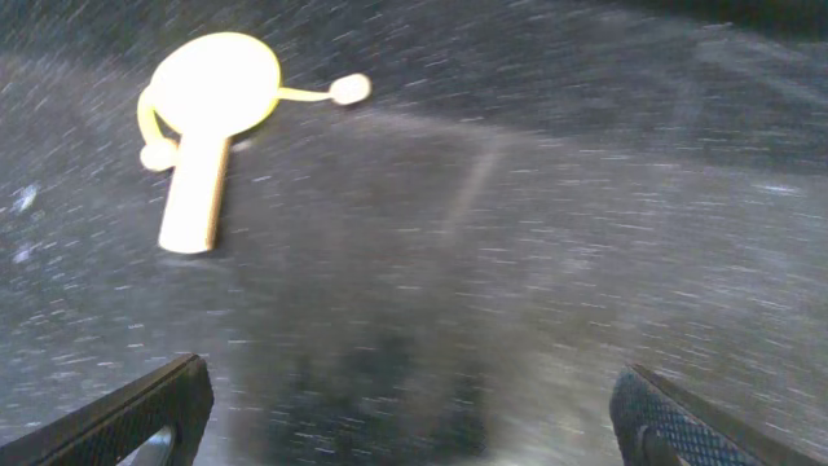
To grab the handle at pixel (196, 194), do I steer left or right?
left
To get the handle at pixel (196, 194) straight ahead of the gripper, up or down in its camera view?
up
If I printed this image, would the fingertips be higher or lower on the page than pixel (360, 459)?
higher
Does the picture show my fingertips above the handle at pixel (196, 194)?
no
